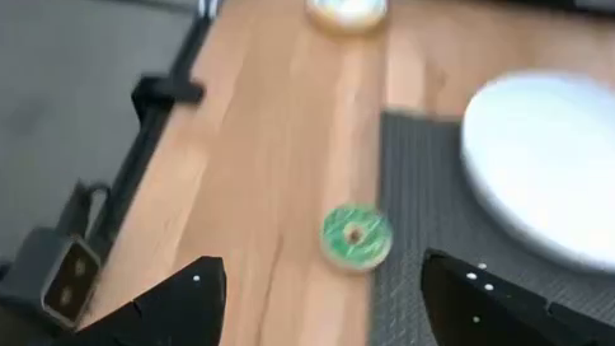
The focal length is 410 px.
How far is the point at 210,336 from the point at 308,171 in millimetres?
248

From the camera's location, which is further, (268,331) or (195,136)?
(195,136)

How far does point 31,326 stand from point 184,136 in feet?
0.571

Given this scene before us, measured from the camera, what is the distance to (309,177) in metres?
0.326

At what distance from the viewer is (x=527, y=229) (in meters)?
0.299

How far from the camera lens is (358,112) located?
37.4 cm

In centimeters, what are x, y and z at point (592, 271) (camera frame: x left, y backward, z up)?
(-20.5, -30.4, -7.1)

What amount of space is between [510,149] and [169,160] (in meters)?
0.271

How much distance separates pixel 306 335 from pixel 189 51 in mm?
282

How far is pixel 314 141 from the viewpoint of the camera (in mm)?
348

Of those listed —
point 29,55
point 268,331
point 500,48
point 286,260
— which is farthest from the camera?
point 29,55

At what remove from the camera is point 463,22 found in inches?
18.75

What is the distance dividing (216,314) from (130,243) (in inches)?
8.33

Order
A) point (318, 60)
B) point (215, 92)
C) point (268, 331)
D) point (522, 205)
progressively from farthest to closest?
1. point (318, 60)
2. point (215, 92)
3. point (522, 205)
4. point (268, 331)

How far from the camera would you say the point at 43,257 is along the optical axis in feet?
0.681

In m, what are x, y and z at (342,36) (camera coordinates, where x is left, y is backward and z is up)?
(-0.035, -0.438, 0.140)

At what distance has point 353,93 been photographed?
0.388 m

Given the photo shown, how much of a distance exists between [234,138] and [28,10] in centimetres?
164.6

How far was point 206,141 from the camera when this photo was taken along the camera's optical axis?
1.100 ft

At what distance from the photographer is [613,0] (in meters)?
0.500

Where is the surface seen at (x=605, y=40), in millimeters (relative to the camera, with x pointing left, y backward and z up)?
(-331, -486, 147)

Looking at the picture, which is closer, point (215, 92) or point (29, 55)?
point (215, 92)

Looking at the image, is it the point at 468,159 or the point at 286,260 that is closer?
the point at 286,260
